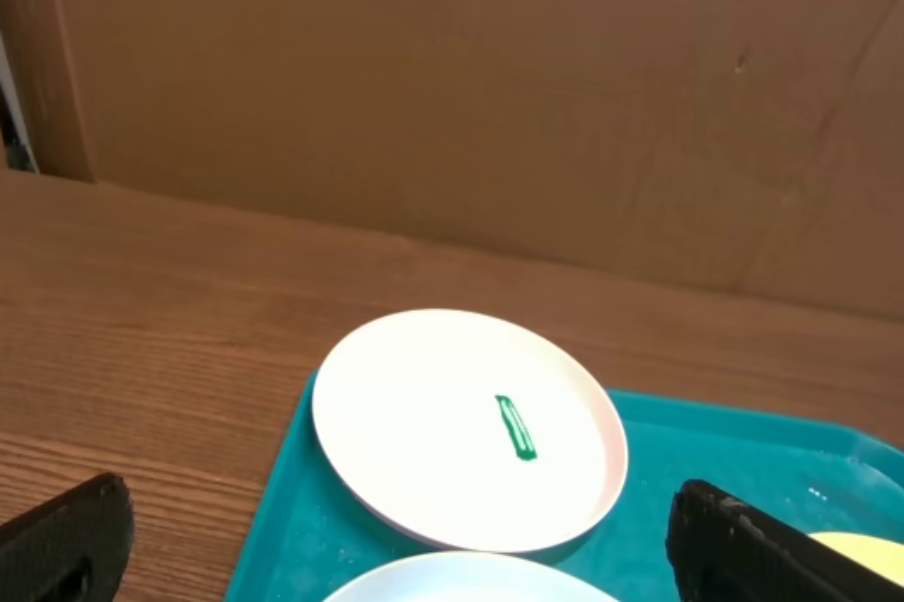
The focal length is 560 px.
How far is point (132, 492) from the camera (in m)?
0.286
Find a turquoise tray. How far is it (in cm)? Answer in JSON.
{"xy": [811, 469], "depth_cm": 36.2}
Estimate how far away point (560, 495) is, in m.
0.310
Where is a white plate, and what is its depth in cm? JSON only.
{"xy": [430, 377], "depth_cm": 38.0}
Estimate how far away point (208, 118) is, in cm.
62.0
